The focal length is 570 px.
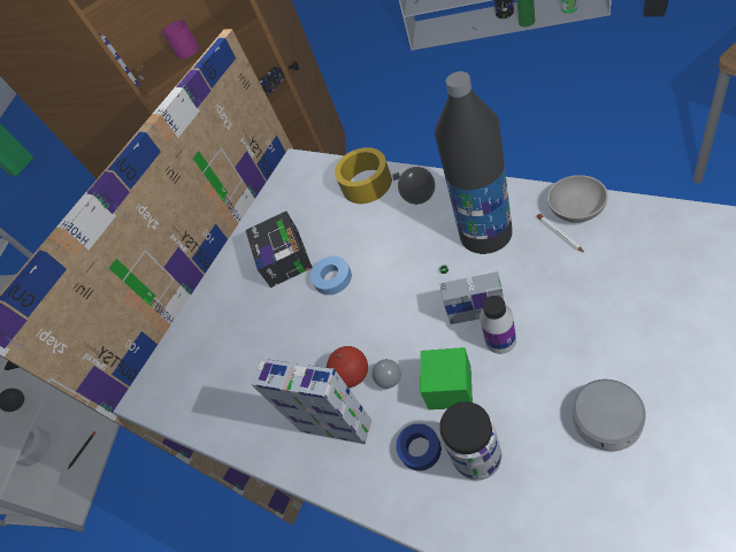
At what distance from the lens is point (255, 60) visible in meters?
2.28

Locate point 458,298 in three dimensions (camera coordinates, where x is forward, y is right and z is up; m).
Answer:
(0.821, 0.130, -0.032)

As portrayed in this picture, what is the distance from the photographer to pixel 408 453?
2.507ft

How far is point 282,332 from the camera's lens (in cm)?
96.0

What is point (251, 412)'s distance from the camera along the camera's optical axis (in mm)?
890

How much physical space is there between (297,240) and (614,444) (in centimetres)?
58.1

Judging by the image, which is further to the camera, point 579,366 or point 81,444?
point 81,444

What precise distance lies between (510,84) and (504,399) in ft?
6.24

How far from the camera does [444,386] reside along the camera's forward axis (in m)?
0.76

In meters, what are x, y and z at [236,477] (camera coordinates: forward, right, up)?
(1.311, -0.300, -0.460)

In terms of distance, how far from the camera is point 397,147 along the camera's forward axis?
234.8 cm

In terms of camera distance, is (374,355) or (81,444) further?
(81,444)

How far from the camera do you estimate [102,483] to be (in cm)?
183.6

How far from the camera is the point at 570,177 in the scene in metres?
0.94

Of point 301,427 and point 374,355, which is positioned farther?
point 374,355

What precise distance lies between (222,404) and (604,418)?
0.56 metres

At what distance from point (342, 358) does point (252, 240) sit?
1.021 feet
